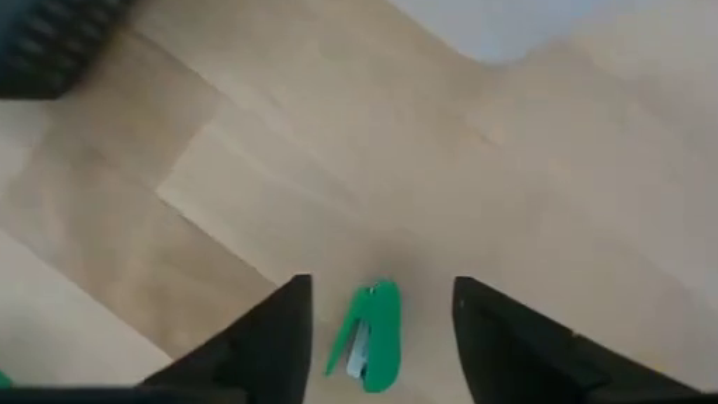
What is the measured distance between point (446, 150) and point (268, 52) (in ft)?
0.258

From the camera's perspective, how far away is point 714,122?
0.178 meters

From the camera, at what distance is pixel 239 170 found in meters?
0.176

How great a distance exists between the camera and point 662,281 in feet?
0.579

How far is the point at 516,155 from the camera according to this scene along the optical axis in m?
0.177

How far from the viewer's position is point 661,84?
0.178 metres

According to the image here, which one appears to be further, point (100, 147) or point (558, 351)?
point (100, 147)

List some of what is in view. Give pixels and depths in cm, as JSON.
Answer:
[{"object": "small green stapler", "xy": [368, 335], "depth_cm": 16.9}]

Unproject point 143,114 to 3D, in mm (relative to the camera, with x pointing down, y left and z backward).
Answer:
(-34, 84, -176)

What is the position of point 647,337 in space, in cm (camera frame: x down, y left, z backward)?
(5.2, -11.1, -17.6)

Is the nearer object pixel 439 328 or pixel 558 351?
pixel 558 351

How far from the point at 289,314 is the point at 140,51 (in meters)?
0.145

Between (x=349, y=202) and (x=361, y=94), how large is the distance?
4.2cm

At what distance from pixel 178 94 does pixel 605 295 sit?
18.2cm

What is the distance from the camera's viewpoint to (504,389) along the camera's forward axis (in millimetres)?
79

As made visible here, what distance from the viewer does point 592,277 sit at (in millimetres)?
176

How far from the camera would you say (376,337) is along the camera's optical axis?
0.536 ft
